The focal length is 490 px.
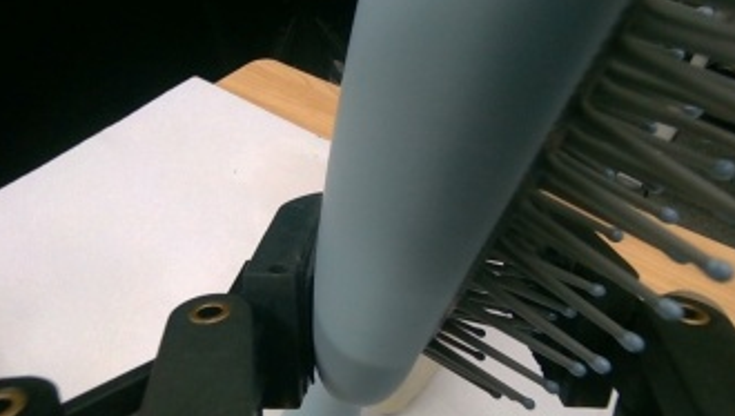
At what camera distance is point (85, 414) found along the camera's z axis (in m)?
0.06

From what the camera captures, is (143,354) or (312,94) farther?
(312,94)

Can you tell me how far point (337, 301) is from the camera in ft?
0.23

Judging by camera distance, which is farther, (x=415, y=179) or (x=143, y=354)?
(x=143, y=354)

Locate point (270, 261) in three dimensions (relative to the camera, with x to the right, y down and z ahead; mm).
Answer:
(-16, 9, 82)

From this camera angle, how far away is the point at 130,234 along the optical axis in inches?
16.00

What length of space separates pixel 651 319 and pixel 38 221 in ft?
1.58

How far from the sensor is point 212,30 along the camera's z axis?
4.188 ft

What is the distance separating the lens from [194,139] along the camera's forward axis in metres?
0.49

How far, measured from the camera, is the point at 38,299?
14.39 inches

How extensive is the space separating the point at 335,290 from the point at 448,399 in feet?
0.83

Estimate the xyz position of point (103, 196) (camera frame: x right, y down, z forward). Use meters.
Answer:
(-0.237, -0.010, 0.440)

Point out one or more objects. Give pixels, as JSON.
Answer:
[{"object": "grey bristles", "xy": [622, 232]}]

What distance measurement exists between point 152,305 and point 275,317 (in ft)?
1.04

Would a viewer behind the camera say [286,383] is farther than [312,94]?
No

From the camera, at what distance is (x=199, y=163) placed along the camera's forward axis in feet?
1.52

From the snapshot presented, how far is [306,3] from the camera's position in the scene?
1.46 meters

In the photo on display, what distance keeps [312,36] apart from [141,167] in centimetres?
116.7
